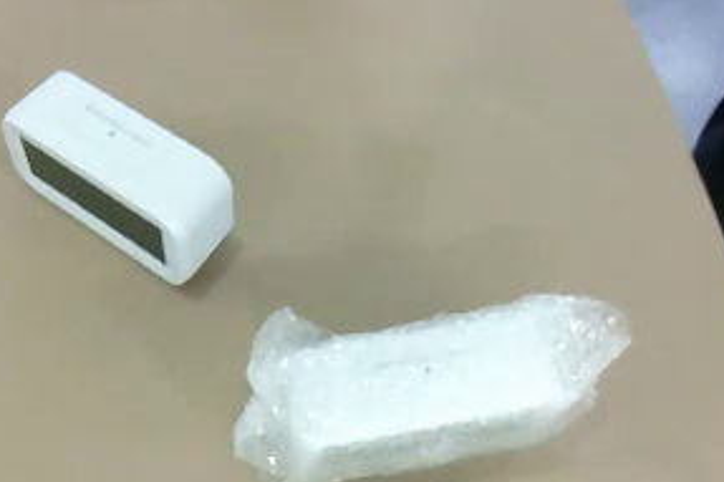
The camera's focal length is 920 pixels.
Okay, the wrapped clock at pixel (432, 392) versus the bare clock at pixel (117, 175): which one's closer to the camera?
The wrapped clock.
how long is the bare clock at pixel (117, 175) actually, not in the image
Report lengths in mm.
About 140 mm.
